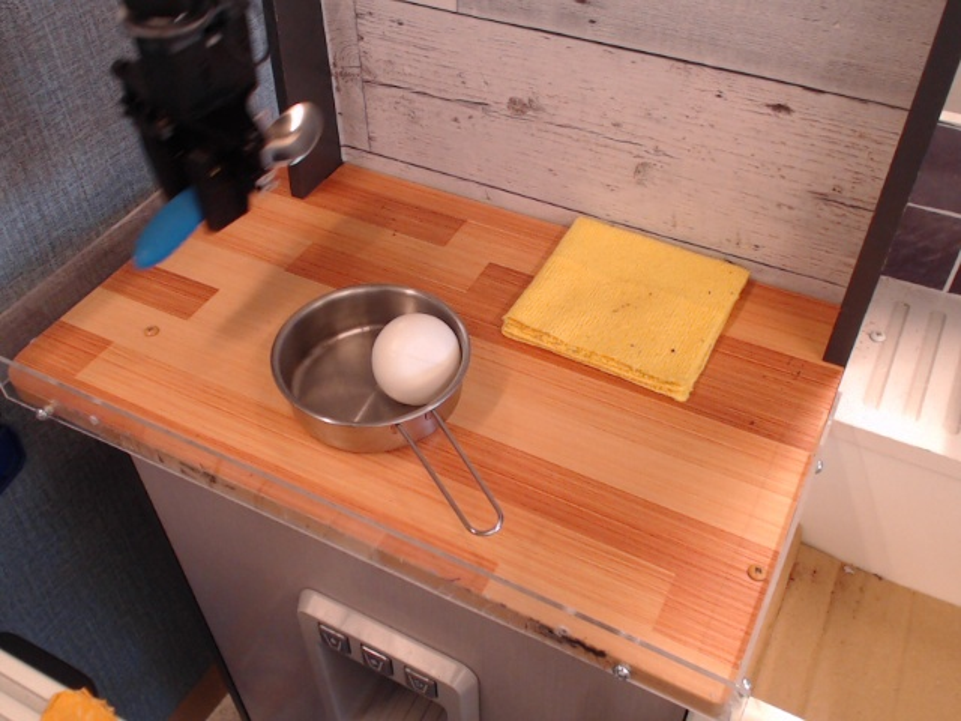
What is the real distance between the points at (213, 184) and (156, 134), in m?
0.041
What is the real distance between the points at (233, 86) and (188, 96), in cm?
2.8
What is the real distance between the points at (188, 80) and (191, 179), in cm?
8.0
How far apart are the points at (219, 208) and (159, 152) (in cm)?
4.2
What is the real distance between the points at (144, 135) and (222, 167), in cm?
4.8
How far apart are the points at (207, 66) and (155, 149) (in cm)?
6.0
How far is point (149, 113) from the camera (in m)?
0.457
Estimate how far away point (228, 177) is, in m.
0.451
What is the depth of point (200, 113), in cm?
43.3
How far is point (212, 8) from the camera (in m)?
0.416
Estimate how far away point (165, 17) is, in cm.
39.7
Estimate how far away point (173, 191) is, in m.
0.482
